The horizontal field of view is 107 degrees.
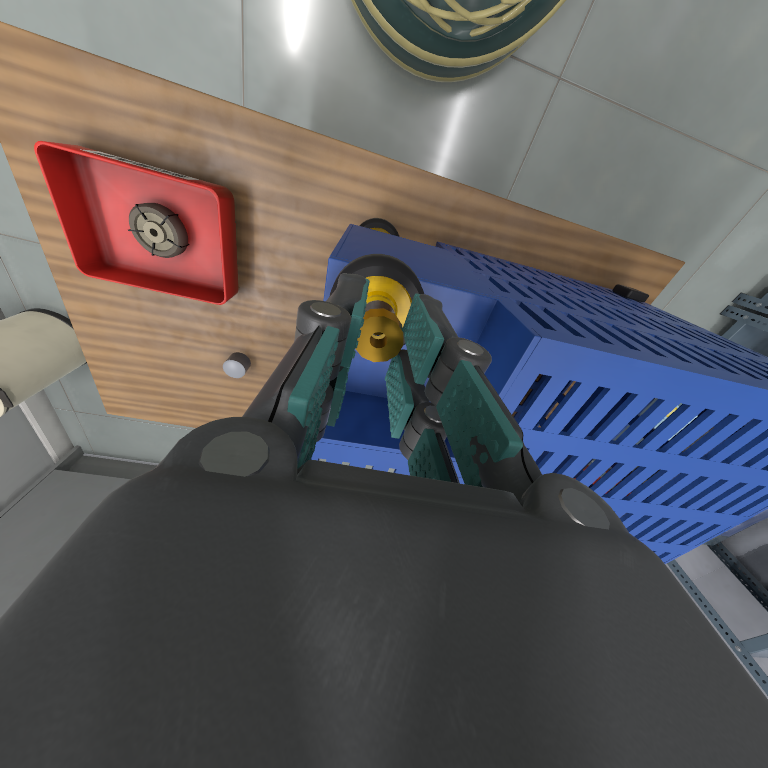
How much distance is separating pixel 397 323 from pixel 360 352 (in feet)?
0.077

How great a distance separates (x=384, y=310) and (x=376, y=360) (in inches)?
0.98

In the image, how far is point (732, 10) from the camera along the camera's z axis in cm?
68.6

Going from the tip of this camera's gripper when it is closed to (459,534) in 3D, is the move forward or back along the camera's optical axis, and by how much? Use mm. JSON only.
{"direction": "back", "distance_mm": 93}

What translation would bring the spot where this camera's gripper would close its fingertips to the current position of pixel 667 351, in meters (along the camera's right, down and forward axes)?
(0.193, -0.007, 0.061)

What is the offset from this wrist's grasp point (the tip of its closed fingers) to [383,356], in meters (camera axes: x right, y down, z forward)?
(0.002, 0.001, 0.013)

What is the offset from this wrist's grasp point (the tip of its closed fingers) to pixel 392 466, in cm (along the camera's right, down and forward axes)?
(0.9, 7.3, 7.0)

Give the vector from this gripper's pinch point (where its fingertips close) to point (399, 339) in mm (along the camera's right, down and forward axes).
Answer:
(10, -7, 8)

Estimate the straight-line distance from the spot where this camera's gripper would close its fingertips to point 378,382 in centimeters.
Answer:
9.5

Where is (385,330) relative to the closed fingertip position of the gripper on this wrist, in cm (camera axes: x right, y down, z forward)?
(0.3, -1.0, 0.5)

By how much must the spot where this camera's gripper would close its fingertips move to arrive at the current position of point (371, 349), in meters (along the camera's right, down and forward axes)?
(-0.004, -0.002, 0.011)

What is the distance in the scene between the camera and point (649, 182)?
0.884 m

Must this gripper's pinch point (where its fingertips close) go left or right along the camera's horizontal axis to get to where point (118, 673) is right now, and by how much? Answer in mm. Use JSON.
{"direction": "left", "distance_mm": 16}

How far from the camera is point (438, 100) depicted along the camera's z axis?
0.765 meters

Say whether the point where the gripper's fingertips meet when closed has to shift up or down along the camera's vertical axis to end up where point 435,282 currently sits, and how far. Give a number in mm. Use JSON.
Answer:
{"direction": "up", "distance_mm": 51}

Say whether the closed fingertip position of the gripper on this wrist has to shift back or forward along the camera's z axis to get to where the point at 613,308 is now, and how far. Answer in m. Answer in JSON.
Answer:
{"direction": "forward", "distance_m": 0.145}

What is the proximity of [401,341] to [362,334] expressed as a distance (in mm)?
19

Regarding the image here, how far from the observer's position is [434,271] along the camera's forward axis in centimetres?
20.9

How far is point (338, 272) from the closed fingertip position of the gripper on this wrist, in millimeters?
74

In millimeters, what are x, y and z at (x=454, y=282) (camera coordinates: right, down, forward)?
(49, -70, 195)
